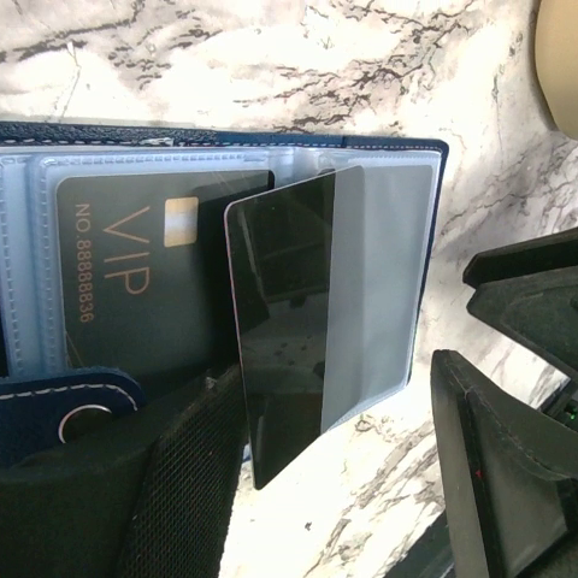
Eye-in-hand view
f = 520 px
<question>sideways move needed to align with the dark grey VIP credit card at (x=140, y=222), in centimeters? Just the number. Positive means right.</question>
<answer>-4.0</answer>
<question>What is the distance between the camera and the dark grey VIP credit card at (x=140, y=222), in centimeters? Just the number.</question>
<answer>10.9</answer>
